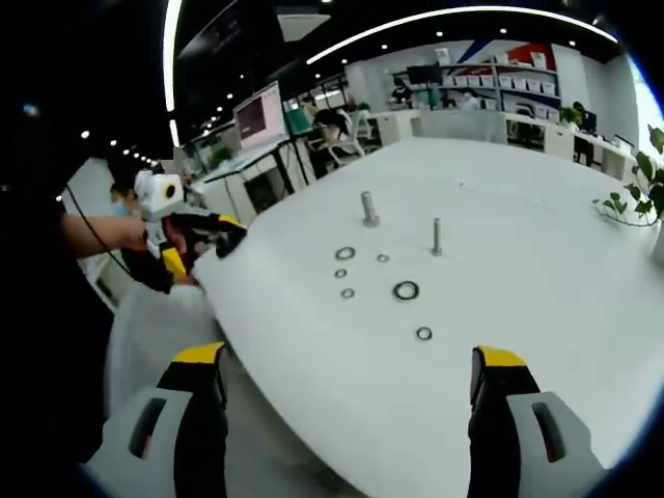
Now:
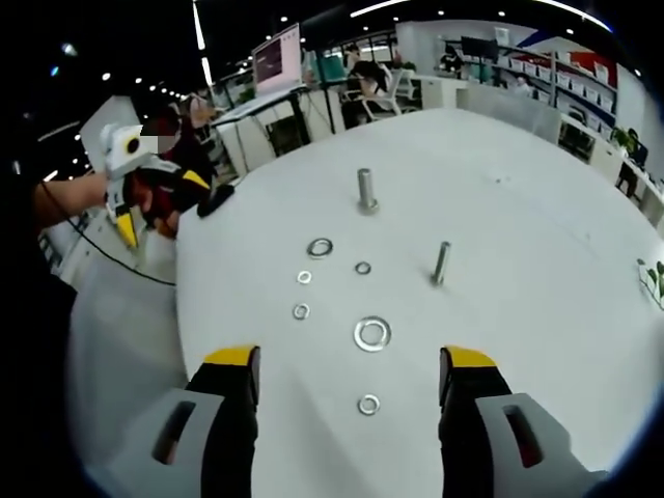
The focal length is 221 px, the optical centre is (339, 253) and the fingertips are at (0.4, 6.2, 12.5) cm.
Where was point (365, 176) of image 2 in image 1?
[367, 197]
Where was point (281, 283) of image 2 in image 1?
[324, 281]
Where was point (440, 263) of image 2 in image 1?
[436, 236]
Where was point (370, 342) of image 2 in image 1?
[406, 296]
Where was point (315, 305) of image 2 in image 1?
[357, 287]
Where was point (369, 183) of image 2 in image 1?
[371, 202]
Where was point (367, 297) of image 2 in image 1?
[393, 273]
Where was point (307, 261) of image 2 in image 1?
[339, 263]
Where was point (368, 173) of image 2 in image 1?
[369, 195]
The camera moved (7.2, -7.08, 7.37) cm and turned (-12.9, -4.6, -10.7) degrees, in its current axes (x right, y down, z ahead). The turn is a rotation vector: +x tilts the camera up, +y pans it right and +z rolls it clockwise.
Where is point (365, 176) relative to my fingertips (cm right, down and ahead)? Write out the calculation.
In image 1: (367, 197)
Lens distortion: small
Without the rotation = (367, 197) rotated by (12.9, 4.6, 10.7) degrees = (404, 148)
Disparity in x = 404 - 365 = 39 px
Pixels from centre = 404 - 339 = 65 px
Depth = (focal length · move right - pixels from centre · move ahead) / disparity = (221 · 7.2 - 65 · 7.37) / 39 = (1591.2 - 479.05) / 39 = 1112.15 / 39 = 28.5 cm
Right of the camera ≈ 3.5 cm
Down from the camera ≈ -10.4 cm
Offset = (right, down, depth) - fingertips = (3.5, -10.4, 28.5) - (0.4, 6.2, 12.5) = (3.1, -16.6, 16.0) cm
Between the fingers? no
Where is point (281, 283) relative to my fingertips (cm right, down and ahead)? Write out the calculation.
In image 1: (324, 281)
Lens distortion: small
Without the rotation = (324, 281) rotated by (12.9, 4.6, 10.7) degrees = (341, 230)
Disparity in x = 341 - 281 = 60 px
Pixels from centre = 341 - 339 = 2 px
Depth = (focal length · move right - pixels from centre · move ahead) / disparity = (221 · 7.2 - 2 · 7.37) / 60 = (1591.2 - 14.74) / 60 = 1576.46 / 60 = 26.3 cm
Right of the camera ≈ -7.2 cm
Down from the camera ≈ 3.7 cm
Offset = (right, down, depth) - fingertips = (-7.2, 3.7, 26.3) - (0.4, 6.2, 12.5) = (-7.6, -2.5, 13.8) cm
Between the fingers? no
